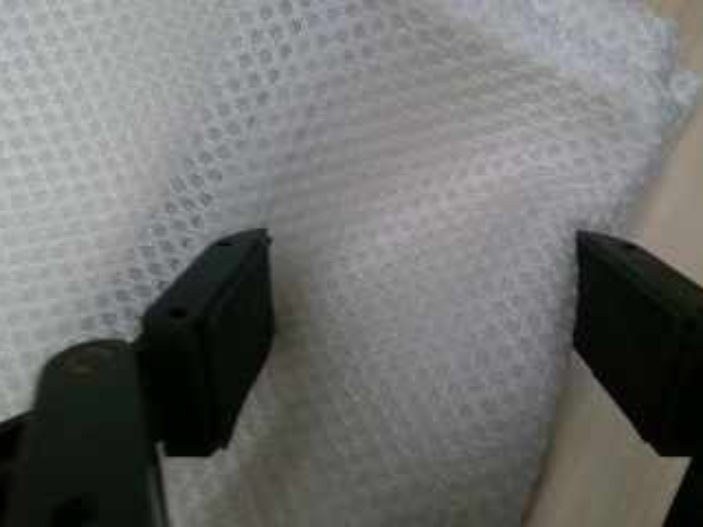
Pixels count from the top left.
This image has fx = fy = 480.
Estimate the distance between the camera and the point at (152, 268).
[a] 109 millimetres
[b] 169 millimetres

[a] 109 millimetres

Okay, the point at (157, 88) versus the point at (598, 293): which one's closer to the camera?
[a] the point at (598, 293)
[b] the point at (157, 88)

[a] the point at (598, 293)

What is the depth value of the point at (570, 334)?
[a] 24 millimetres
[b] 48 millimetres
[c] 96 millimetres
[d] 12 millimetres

[c] 96 millimetres

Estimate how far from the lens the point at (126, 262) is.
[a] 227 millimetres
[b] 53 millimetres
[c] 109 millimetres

[c] 109 millimetres

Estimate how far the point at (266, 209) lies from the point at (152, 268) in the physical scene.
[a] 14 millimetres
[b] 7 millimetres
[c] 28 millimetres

[c] 28 millimetres

